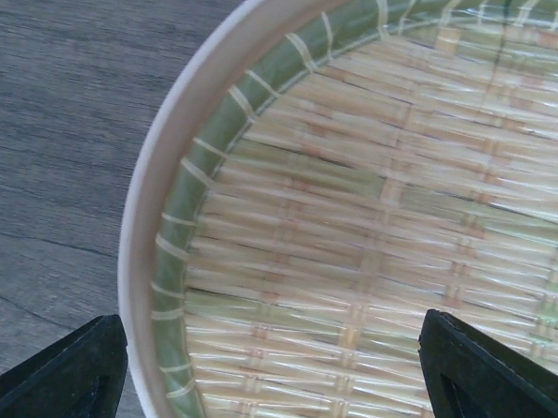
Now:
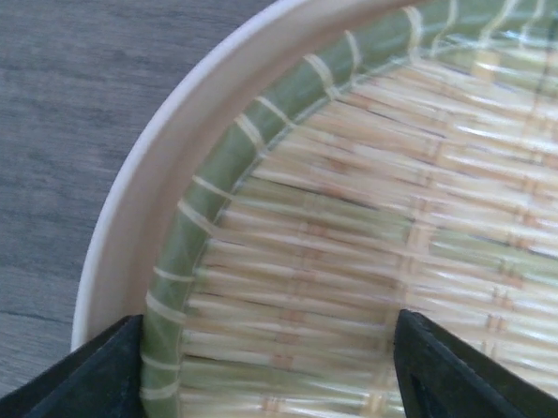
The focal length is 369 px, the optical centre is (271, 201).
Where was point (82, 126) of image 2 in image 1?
[136, 90]
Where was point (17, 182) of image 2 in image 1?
[81, 136]
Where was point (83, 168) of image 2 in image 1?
[136, 126]
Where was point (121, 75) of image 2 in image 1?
[171, 46]
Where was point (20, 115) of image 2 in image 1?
[85, 80]
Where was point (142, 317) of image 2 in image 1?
on the gripper
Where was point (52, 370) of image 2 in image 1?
on the gripper
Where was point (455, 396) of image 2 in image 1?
on the gripper
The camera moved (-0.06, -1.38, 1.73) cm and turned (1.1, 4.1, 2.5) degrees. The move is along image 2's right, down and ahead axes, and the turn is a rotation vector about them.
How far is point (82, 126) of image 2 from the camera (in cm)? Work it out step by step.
Match in image 1: (136, 90)
Lens distortion: small
With the camera's turn undone = (136, 90) rotated by (-1.1, -4.1, -2.5) degrees = (101, 101)
Disparity in y = 101 − 126 = -25 px
Pixels from centre = 101 − 201 = -100 px
Depth = (focal length × move down − pixels from centre × move ahead) ÷ disparity = (369 × (-1.38) − (-100) × 1.73) ÷ (-25) = (-509.22 − (-173)) ÷ (-25) = -336.22 ÷ (-25) = 13.4 cm
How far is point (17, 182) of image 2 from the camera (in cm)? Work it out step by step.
Match in image 1: (81, 136)
Lens distortion: small
With the camera's turn undone = (81, 136) rotated by (-1.1, -4.1, -2.5) degrees = (44, 150)
Disparity in y = 150 − 182 = -32 px
Pixels from centre = 150 − 201 = -51 px
Depth = (focal length × move down − pixels from centre × move ahead) ÷ disparity = (369 × (-1.38) − (-51) × 1.73) ÷ (-32) = (-509.22 − (-88.23)) ÷ (-32) = -420.99 ÷ (-32) = 13.2 cm
